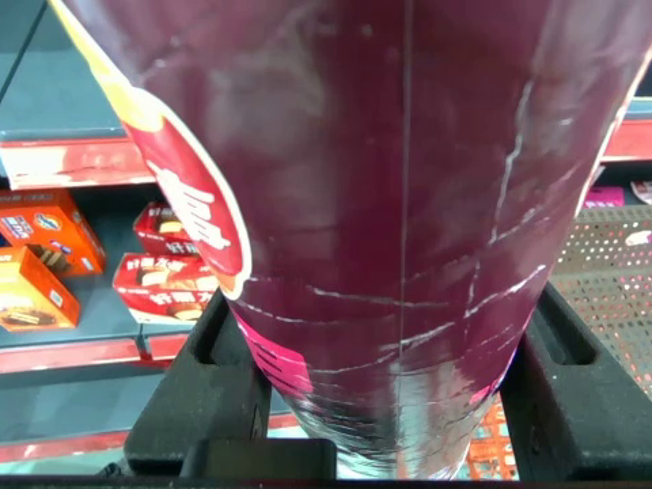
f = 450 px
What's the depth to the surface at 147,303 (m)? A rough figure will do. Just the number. 0.67
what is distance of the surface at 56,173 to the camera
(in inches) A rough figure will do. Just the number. 15
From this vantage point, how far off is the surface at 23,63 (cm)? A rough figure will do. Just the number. 42
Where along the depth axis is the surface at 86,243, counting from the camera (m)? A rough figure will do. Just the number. 0.70
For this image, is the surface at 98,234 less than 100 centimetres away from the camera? Yes.
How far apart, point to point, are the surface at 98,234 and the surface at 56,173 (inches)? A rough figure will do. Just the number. 17
